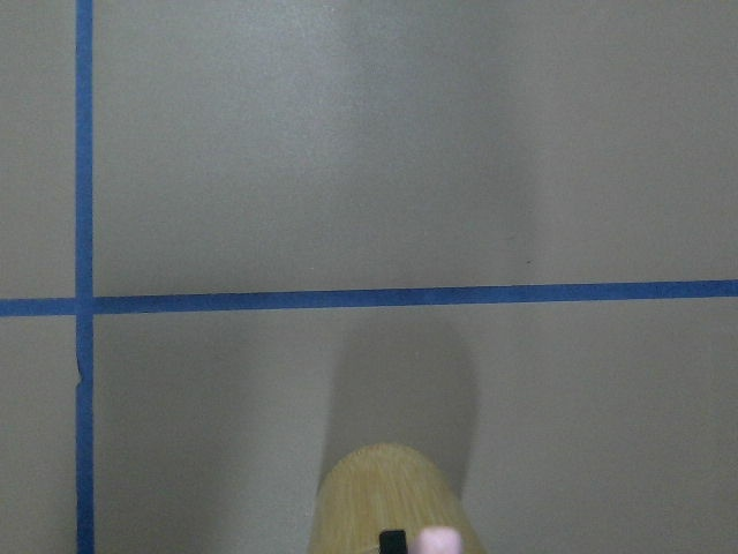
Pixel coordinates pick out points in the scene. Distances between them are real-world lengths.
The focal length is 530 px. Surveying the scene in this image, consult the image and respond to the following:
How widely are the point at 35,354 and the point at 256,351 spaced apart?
0.129m

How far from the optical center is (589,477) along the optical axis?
1.031 ft

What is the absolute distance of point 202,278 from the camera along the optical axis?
1.027ft

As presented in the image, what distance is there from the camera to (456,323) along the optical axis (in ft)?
1.036

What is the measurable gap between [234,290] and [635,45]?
0.283 m

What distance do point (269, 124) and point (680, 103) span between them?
24.9cm

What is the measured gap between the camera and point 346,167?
317 millimetres

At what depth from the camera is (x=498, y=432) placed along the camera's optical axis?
0.314m

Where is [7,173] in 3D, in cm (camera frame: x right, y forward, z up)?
(-21.4, 31.3, 6.0)

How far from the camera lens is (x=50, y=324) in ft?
1.019

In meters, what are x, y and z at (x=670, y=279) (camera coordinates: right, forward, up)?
(0.180, 0.319, -0.003)

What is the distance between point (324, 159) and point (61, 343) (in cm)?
18.7

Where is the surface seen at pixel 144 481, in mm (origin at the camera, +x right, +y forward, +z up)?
(-131, 309, -120)

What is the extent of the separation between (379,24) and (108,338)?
0.246m

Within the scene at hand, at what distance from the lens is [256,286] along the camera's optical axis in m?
0.314

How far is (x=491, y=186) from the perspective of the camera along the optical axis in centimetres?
31.9

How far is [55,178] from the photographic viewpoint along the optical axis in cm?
31.4

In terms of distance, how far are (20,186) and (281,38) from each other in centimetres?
17.7
